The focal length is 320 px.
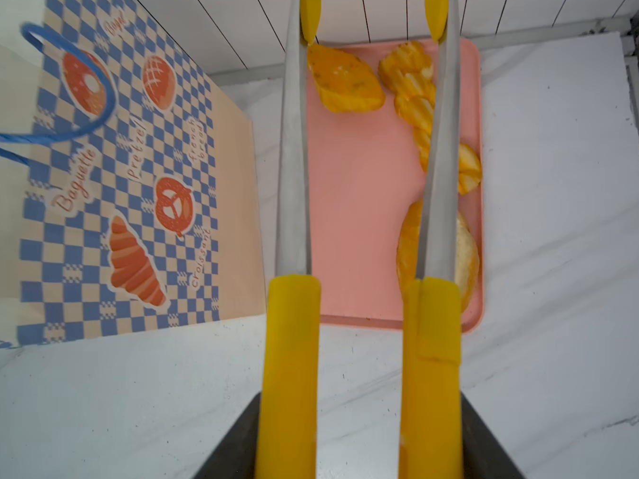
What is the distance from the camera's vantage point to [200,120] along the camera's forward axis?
0.395 metres

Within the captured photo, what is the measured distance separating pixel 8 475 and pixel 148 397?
241 mm

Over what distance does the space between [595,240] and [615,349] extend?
11.7cm

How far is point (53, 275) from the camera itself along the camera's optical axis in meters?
0.228

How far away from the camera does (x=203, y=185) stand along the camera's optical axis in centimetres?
38.1

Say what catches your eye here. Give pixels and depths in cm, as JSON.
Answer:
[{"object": "round bun", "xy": [469, 252], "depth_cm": 33.4}, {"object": "pink tray", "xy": [359, 187], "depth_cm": 43.9}, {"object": "oval roll", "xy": [344, 81], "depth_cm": 41.2}, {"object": "braided loaf", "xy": [413, 88], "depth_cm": 41.0}, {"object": "paper bag", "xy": [113, 187], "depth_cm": 27.6}]

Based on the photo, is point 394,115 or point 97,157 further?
point 394,115

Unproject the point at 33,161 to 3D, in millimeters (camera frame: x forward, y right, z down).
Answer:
(227, -180, -47)

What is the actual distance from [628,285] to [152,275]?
0.499m

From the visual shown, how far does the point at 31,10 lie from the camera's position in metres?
0.245

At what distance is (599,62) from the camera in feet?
1.220

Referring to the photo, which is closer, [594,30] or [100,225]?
[100,225]

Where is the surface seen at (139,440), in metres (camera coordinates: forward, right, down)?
(0.483, -0.241, 0.255)

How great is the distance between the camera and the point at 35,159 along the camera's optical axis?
22.9 cm

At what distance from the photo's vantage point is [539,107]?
0.386 metres

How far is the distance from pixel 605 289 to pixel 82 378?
717mm

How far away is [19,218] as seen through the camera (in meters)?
0.217
